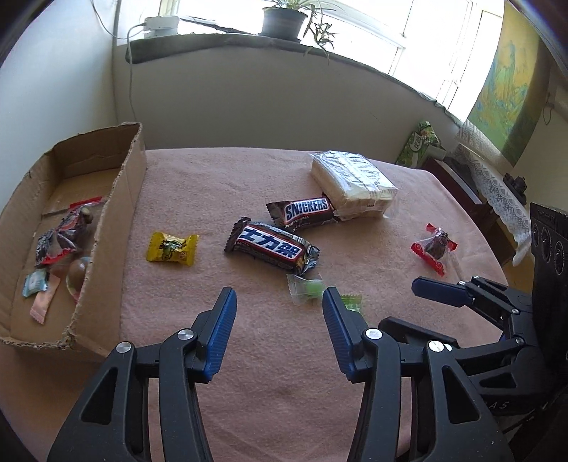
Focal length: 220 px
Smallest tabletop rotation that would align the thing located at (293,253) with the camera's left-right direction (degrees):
15 deg
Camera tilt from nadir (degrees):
43 deg
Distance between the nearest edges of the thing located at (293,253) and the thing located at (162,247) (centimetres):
2.5 cm
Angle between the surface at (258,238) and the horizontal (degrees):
10 deg
